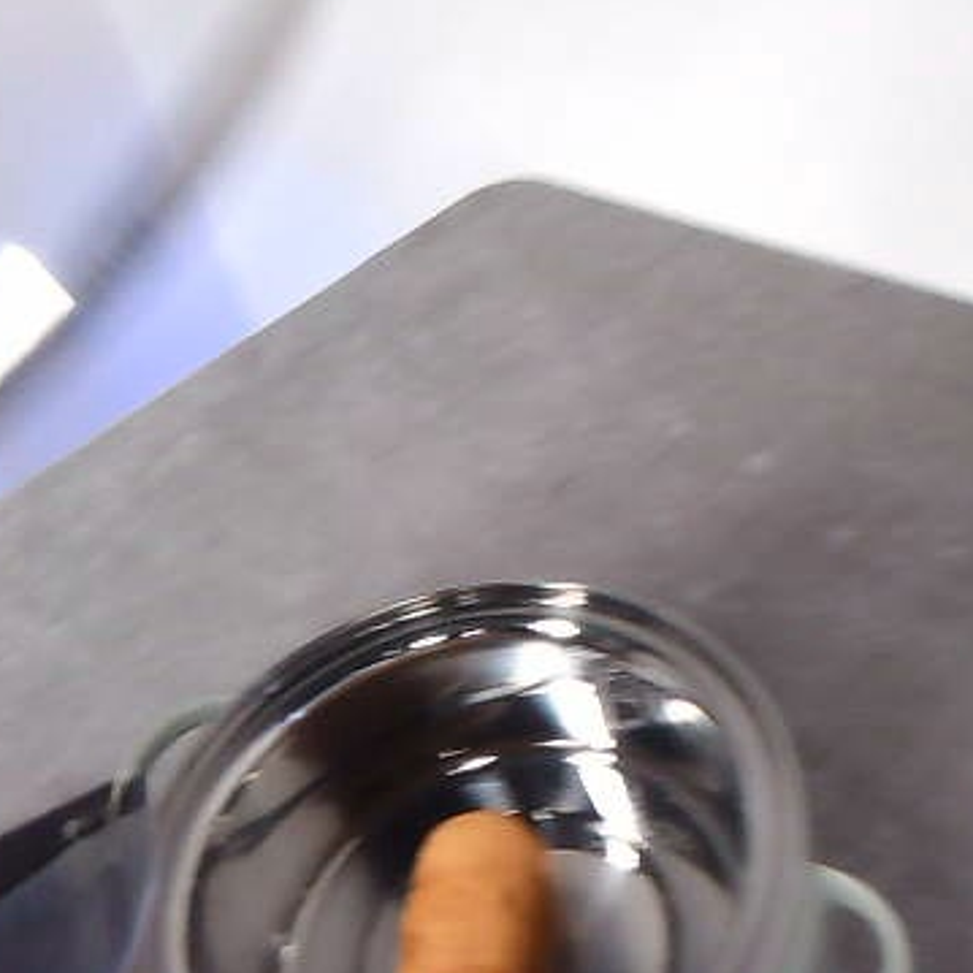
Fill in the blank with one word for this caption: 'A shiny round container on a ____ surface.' grey
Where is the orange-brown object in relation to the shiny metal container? in or above it
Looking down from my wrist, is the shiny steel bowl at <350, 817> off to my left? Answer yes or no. Yes.
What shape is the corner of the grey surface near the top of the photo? The corner is rounded.
